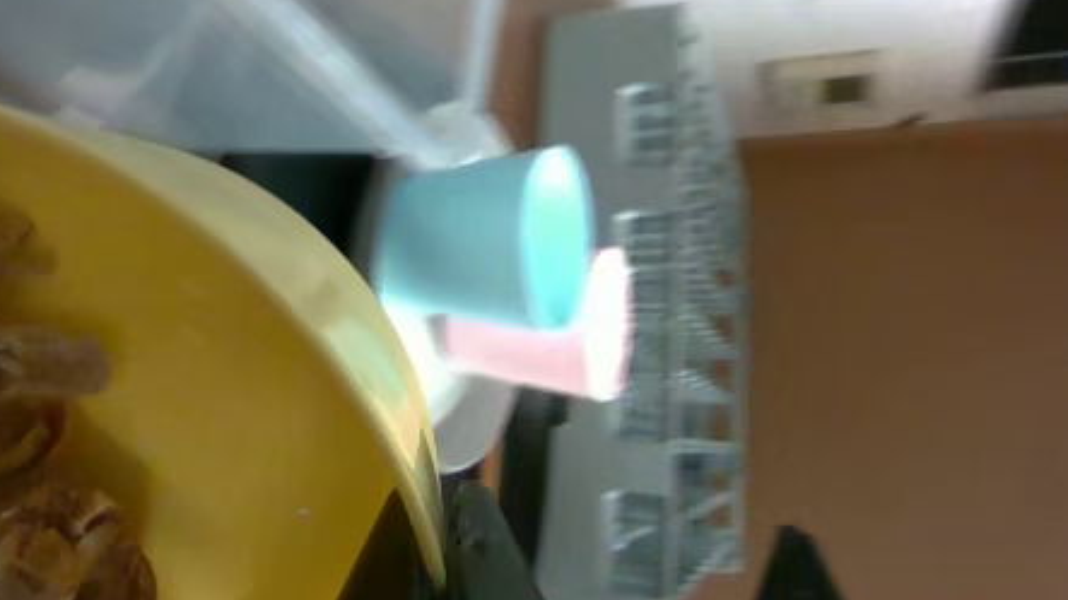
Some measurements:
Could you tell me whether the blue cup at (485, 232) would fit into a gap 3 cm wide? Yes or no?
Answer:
No
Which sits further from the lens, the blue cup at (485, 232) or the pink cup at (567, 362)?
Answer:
pink cup
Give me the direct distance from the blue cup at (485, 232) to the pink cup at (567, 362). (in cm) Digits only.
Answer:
10.6
